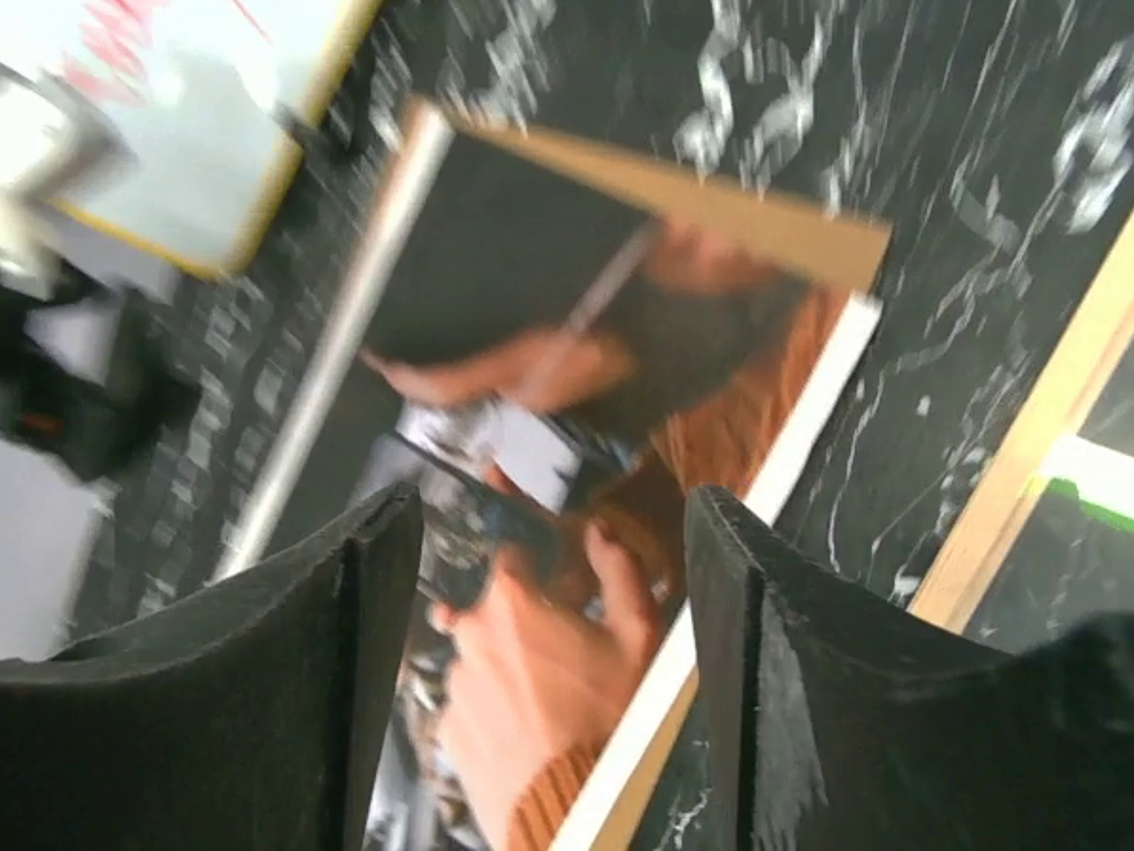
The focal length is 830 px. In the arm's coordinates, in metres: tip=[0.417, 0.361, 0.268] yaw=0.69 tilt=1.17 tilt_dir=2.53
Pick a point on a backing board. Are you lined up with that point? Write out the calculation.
Backing board: at (698, 215)
Going straight down, the gripper lands at: (863, 546)
Gap right in the picture ~ -0.062 m
Gap up in the picture ~ 0.159 m
Picture right, in the arm's axes = (cos(yaw), sin(yaw)) = (cos(0.69), sin(0.69)) = (0.771, 0.637)
Picture up, in the arm's axes = (-sin(yaw), cos(yaw)) = (-0.637, 0.771)
Move = gap right * picture right + gap up * picture up = -0.062 * (0.771, 0.637) + 0.159 * (-0.637, 0.771) = (-0.149, 0.083) m
Target = tip + move = (0.417, 0.361) + (-0.149, 0.083) = (0.268, 0.444) m
Distance to move = sqrt((-0.149)**2 + 0.083**2) = 0.171 m
Lined up (within 0.02 m)? 0.171 >= 0.02, so no
